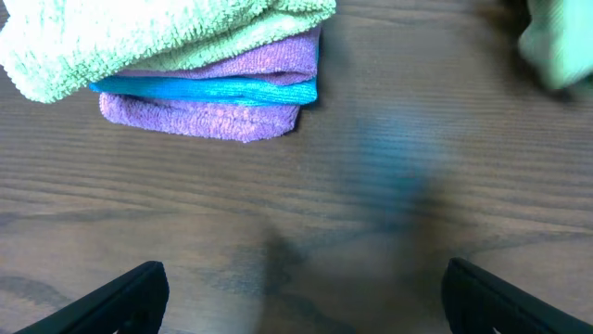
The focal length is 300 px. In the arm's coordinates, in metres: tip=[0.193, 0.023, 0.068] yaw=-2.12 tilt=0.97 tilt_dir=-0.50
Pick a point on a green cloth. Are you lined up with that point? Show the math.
Green cloth: at (70, 41)
Where the gripper would land if lowered vertically: (308, 299)
Offset right in the image ≈ -0.104 m
Offset up in the image ≈ 0.099 m
Image right, in the arm's axes = (cos(yaw), sin(yaw)) = (cos(-2.12), sin(-2.12)) = (-0.522, -0.853)
Image up, in the arm's axes = (-sin(yaw), cos(yaw)) = (0.853, -0.522)
Move = offset right * image right + offset up * image up = -0.104 * (-0.522, -0.853) + 0.099 * (0.853, -0.522) = (0.139, 0.037) m
Goal = tip + move = (0.193, 0.023) + (0.139, 0.037) = (0.332, 0.060) m
Length of the move = sqrt(0.139^2 + 0.037^2) = 0.144 m
Lined up (within 0.02 m)? 0.144 >= 0.02, so no
